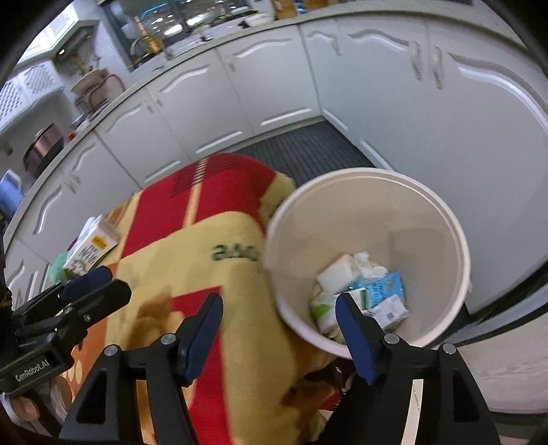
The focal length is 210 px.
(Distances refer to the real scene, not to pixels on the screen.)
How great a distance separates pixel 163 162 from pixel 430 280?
150.2 cm

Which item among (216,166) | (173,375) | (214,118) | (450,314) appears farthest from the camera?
(214,118)

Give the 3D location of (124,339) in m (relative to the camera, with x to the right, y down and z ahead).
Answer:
(-0.164, 0.106, 0.170)

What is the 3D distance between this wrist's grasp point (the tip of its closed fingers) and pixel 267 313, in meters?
0.058

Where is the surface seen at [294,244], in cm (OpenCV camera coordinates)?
(3.0, 0.3, 32.3)

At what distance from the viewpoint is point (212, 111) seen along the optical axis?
40.38 inches

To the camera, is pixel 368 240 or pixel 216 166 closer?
pixel 216 166

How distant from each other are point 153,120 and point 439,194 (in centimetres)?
142.1

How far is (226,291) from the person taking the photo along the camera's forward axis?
0.557ft

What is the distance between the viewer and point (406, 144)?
1.692ft

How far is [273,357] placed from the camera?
153mm

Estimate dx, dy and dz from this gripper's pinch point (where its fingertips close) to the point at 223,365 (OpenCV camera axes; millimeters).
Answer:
(-40, 55, 7)

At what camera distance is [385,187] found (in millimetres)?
285

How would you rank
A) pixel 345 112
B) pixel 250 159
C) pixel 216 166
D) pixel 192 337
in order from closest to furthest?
pixel 192 337 → pixel 216 166 → pixel 250 159 → pixel 345 112

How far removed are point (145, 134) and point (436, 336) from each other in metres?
1.499

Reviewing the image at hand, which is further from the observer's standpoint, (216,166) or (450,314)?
(216,166)

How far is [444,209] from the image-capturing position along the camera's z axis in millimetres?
214

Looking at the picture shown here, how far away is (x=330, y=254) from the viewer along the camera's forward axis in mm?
426

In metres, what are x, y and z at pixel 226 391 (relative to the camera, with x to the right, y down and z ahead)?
(-0.036, 0.108, 0.124)

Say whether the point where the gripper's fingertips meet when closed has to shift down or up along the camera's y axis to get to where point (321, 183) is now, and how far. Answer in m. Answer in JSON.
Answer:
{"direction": "up", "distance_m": 0.124}

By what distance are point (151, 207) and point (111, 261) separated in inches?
4.12

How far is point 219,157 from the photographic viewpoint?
0.301 m

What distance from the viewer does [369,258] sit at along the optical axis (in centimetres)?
44.4

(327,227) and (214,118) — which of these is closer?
(327,227)

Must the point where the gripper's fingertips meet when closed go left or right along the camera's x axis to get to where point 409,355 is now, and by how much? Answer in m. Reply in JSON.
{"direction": "right", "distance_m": 0.050}

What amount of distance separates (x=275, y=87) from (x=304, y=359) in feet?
4.225

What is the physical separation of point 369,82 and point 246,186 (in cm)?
65.1
